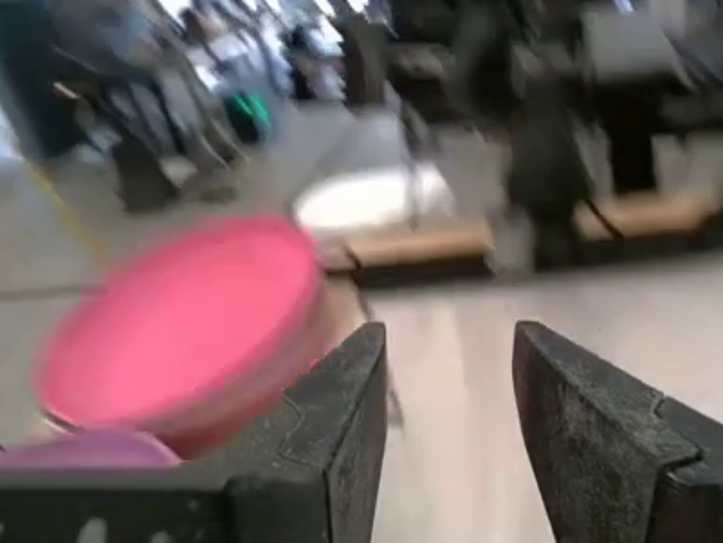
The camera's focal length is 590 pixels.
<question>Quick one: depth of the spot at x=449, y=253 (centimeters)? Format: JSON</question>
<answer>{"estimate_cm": 76.6}</answer>
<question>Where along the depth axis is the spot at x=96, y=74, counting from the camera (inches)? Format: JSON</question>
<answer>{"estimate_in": 149.1}</answer>
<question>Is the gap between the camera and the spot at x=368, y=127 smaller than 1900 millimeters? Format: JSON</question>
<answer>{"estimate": false}</answer>
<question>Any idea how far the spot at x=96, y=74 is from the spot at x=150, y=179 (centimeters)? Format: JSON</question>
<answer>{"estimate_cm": 74.0}</answer>
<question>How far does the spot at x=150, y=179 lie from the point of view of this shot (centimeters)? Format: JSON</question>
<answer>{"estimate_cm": 383.7}</answer>
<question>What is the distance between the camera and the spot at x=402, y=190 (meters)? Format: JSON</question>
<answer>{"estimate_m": 1.619}</answer>
